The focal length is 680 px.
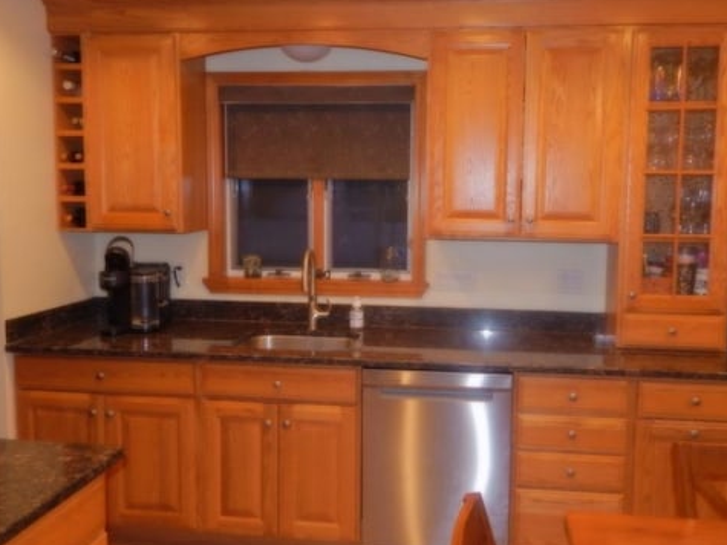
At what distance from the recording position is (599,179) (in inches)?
107

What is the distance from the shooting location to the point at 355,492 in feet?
9.01

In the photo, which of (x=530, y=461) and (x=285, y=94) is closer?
(x=530, y=461)

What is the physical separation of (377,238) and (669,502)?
1.73 metres

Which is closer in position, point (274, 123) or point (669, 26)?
point (669, 26)

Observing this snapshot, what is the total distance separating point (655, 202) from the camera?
2744 mm

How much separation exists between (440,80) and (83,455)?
1.92 m

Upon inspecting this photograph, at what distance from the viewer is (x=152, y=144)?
119 inches

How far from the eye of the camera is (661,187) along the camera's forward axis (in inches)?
107

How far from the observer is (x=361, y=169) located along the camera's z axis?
3245 millimetres

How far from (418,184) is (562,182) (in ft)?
2.37

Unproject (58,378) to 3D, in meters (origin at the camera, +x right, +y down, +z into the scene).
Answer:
(-1.25, 0.44, 2.93)

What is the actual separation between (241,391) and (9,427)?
3.34ft

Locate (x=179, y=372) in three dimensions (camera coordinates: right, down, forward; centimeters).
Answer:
(-74, 40, 282)

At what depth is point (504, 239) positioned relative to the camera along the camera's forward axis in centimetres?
285

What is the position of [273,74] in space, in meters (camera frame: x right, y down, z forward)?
(-0.43, -0.94, 3.26)

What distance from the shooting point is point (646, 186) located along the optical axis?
2732 mm

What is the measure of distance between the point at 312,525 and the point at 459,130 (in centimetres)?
172

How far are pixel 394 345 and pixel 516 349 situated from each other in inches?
20.3

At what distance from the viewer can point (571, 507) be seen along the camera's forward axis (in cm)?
261
